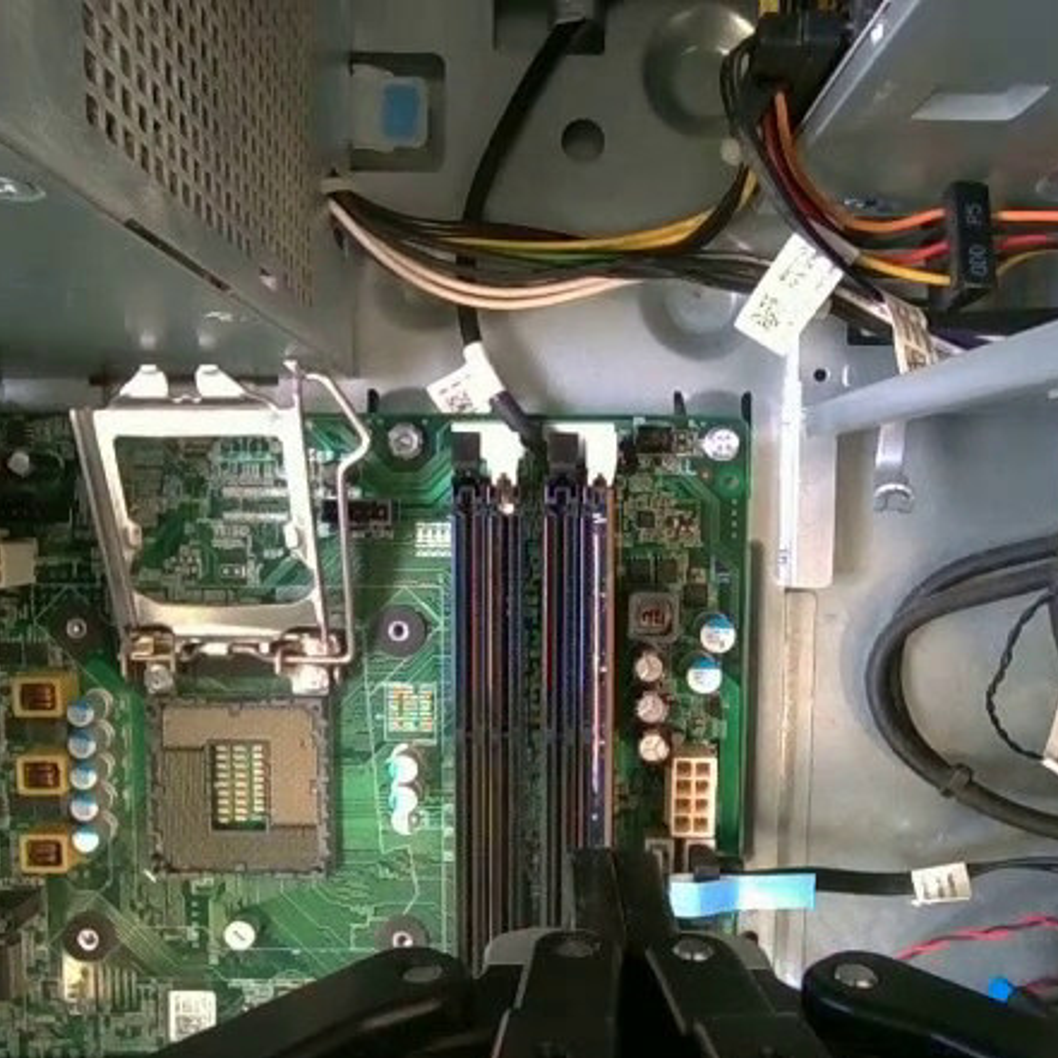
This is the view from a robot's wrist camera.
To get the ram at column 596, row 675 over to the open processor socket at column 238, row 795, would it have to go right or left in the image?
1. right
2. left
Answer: 2.
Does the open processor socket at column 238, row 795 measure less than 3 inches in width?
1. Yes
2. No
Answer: 1.
